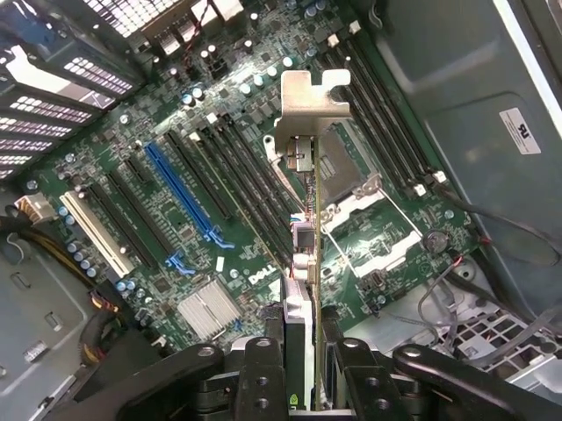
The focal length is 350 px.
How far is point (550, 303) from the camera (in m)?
0.283
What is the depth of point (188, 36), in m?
0.272
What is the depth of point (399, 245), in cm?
27.1
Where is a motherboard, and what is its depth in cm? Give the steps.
Location: (174, 195)
Edges: (112, 282), (404, 99)
Apparent size = sqrt((404 - 112)^2 + (282 - 99)^2) = 345 px
Real size ≈ 30.9 cm
Distance from the camera = focal length * real size / apparent size = 350 * 30.9 / 345 = 31.3 cm
